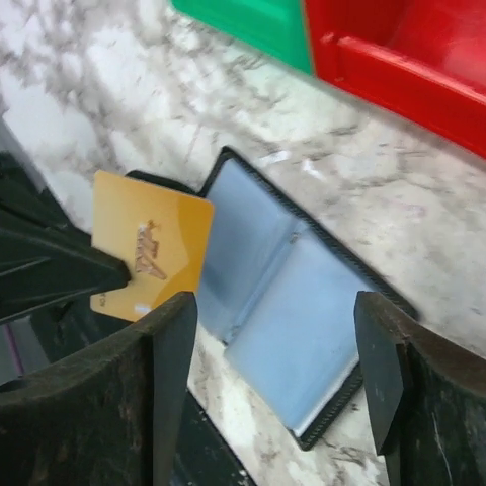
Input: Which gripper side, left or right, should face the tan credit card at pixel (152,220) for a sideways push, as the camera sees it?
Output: left
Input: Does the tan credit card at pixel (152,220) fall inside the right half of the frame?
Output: no
